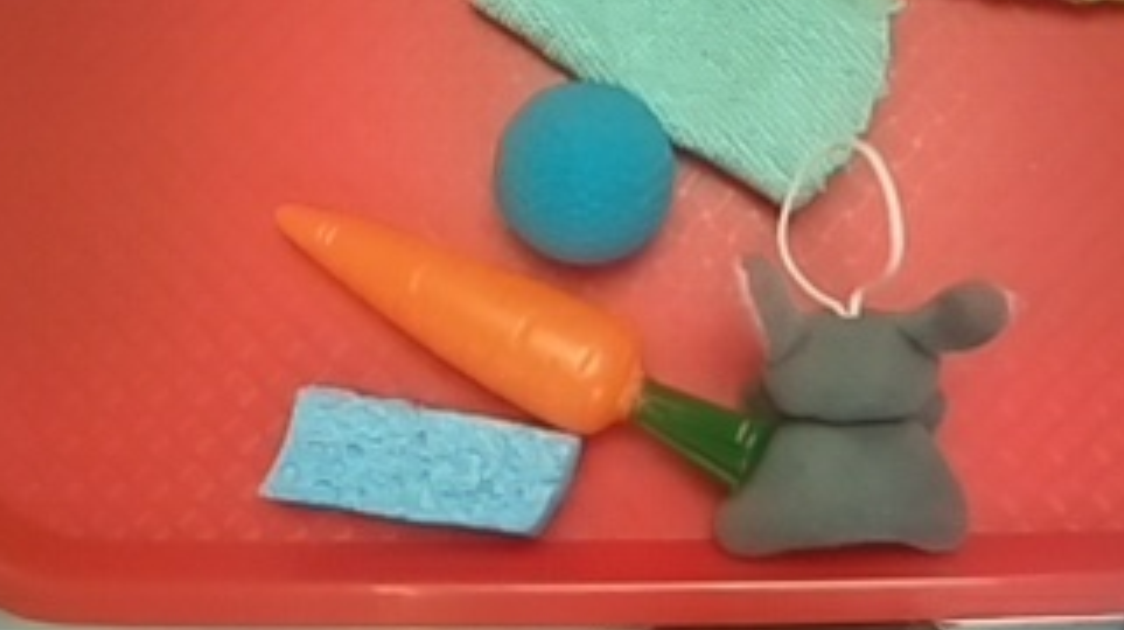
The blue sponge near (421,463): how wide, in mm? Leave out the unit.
28

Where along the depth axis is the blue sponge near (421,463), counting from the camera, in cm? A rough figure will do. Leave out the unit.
27

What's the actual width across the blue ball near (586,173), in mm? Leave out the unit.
39

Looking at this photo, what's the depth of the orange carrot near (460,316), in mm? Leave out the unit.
272

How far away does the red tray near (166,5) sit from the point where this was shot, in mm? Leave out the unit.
286

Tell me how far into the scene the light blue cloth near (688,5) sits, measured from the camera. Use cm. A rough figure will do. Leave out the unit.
28

